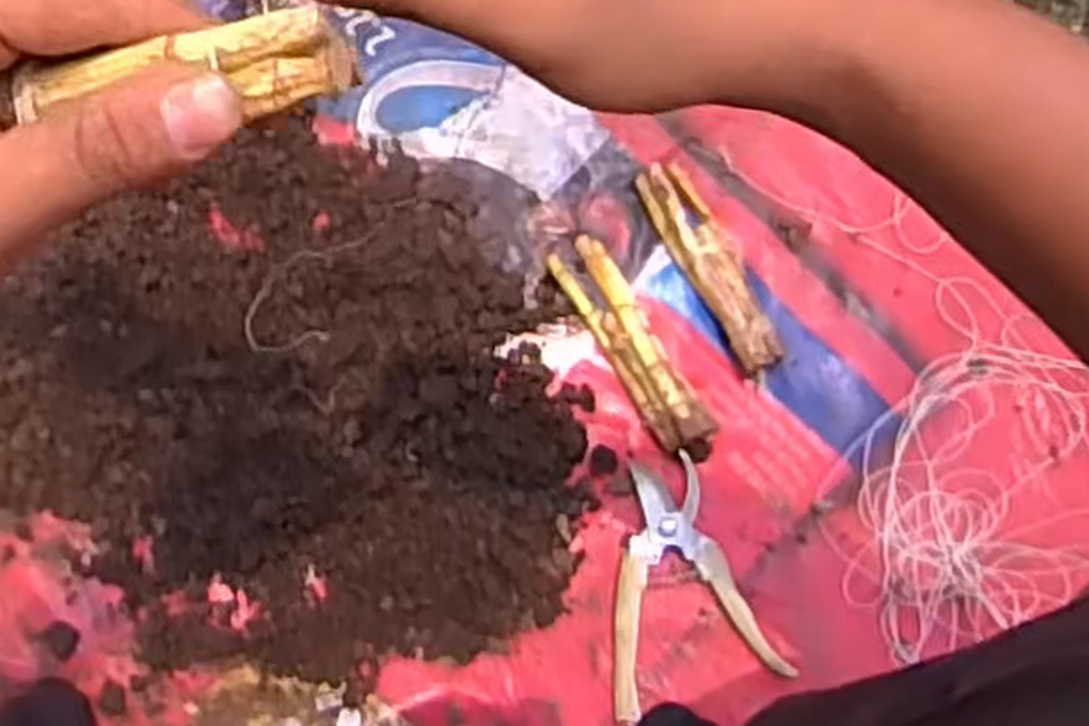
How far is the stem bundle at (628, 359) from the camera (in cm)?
73.2
